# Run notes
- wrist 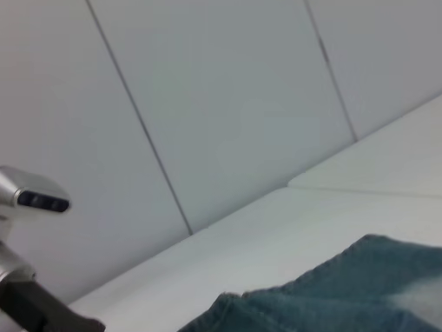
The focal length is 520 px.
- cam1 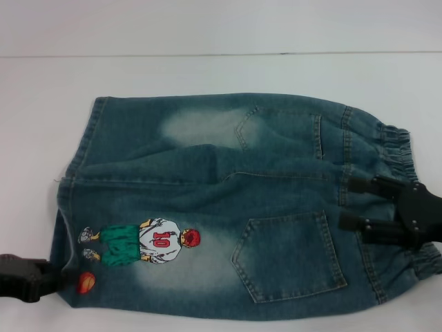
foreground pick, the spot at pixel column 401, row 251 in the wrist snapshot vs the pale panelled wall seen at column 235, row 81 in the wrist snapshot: spot at pixel column 401, row 251 in the wrist snapshot
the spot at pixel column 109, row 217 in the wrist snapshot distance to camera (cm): 88.1
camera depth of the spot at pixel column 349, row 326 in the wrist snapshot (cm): 41.7
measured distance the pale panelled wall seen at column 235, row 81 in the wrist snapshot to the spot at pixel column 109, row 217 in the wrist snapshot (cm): 32.8
